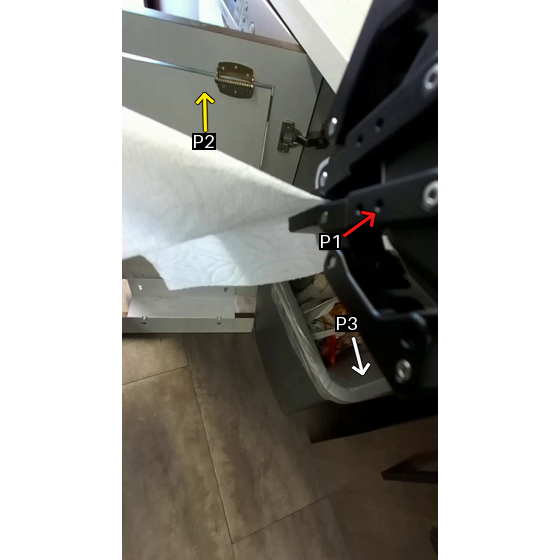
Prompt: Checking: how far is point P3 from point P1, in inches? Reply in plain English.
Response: 20.4 in or so.

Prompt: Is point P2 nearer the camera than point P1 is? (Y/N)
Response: N.

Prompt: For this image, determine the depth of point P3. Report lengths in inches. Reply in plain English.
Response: 22.1 in, roughly.

